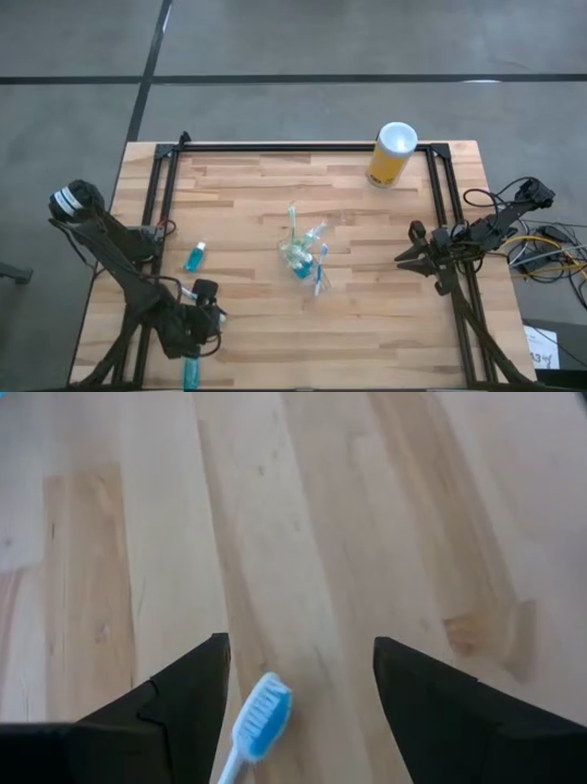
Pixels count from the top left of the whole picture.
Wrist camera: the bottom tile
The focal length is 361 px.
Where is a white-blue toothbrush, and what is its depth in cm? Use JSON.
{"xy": [257, 718], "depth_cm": 13.8}
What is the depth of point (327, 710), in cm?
15.0
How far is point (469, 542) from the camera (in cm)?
16.2
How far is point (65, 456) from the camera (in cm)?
19.4
